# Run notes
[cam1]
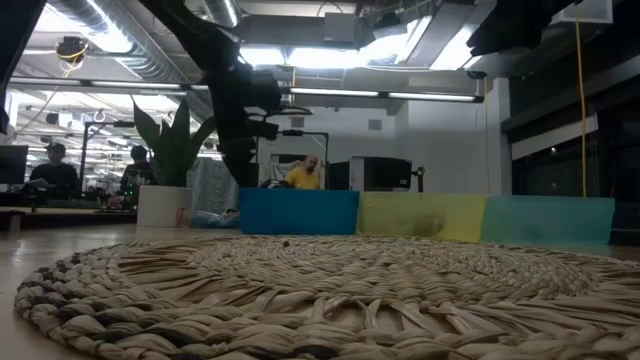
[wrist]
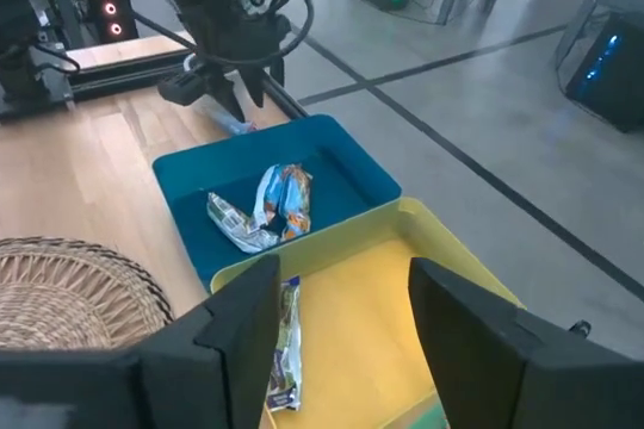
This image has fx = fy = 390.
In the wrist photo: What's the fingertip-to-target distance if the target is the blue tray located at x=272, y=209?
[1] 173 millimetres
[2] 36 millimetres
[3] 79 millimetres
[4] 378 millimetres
[4]
